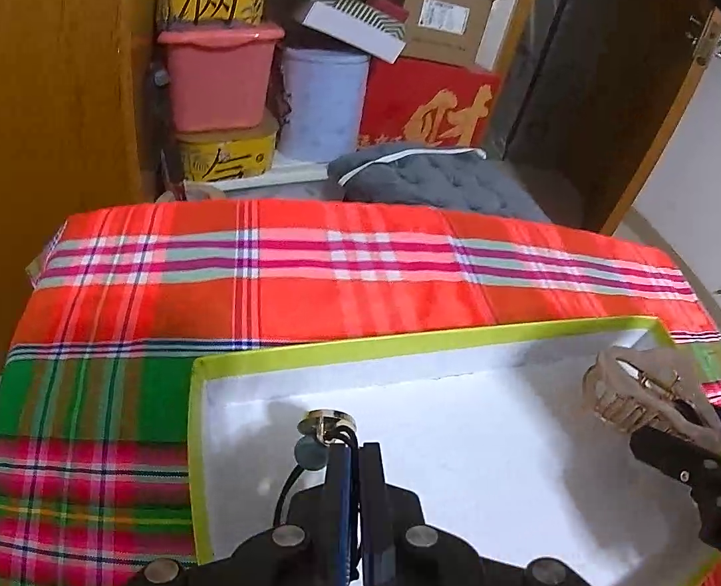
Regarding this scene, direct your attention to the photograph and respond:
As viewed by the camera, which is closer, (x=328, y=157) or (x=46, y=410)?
(x=46, y=410)

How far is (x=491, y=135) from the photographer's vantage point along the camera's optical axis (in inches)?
65.91

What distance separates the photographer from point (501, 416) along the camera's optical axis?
186 millimetres

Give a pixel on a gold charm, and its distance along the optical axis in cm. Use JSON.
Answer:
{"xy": [325, 418], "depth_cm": 13.7}

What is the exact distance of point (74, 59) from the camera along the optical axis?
32.7cm

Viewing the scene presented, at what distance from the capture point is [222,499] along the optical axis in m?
0.134

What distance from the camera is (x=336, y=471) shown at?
3.99 inches

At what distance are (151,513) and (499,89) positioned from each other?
1.210 m

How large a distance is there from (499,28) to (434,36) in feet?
1.138

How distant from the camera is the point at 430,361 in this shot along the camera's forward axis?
18.5cm

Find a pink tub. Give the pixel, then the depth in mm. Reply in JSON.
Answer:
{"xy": [215, 76], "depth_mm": 625}

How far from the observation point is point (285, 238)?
251 mm

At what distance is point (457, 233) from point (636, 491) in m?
0.209

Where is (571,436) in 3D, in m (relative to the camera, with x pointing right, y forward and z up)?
(0.112, 0.185, -0.072)

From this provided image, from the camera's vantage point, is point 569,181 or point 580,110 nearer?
point 580,110

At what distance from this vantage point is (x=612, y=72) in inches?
56.77

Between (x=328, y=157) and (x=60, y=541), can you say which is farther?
(x=328, y=157)

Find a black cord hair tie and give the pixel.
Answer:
[288,485]

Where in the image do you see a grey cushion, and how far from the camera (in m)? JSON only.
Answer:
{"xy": [428, 179], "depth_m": 0.781}

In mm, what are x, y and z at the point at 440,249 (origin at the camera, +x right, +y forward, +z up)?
(54, 272, 30)

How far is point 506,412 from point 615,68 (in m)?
2.008
